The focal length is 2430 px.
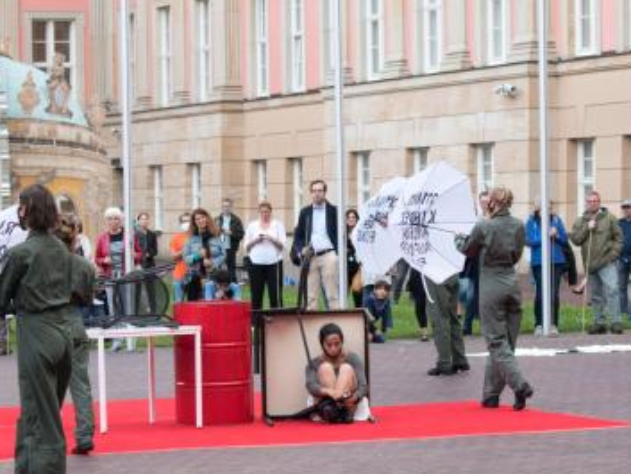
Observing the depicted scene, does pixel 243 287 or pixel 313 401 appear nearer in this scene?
pixel 313 401

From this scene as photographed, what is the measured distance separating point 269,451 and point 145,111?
158 feet

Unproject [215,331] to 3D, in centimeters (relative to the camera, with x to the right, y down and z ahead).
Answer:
(-80, 76, 1948)

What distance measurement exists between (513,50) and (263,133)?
1283 centimetres

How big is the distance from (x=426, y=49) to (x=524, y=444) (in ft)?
113

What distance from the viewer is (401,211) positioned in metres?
23.9

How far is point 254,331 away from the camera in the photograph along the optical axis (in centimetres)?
2010

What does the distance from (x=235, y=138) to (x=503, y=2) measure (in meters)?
13.6

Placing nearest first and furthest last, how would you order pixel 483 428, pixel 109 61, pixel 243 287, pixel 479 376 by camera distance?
pixel 483 428, pixel 479 376, pixel 243 287, pixel 109 61

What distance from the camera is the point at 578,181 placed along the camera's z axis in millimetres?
46298

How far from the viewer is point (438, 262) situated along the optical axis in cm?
2338

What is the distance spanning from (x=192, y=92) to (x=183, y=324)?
43.2 metres

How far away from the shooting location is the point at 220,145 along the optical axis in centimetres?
6055

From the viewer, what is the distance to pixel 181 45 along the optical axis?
62861 millimetres

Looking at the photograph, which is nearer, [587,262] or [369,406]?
[369,406]

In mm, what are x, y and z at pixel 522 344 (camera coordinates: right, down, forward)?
(2463, 1274, 28964)

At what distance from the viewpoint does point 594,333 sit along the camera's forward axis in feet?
102

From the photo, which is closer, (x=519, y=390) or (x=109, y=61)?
(x=519, y=390)

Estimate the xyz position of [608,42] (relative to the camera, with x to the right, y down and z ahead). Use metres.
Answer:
(5.41, -3.60, 45.11)

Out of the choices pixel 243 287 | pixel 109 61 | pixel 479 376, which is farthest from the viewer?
pixel 109 61

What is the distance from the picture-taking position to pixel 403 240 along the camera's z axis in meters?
23.8

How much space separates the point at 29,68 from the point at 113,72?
17.3 m

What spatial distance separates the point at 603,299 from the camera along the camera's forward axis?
30.9 meters
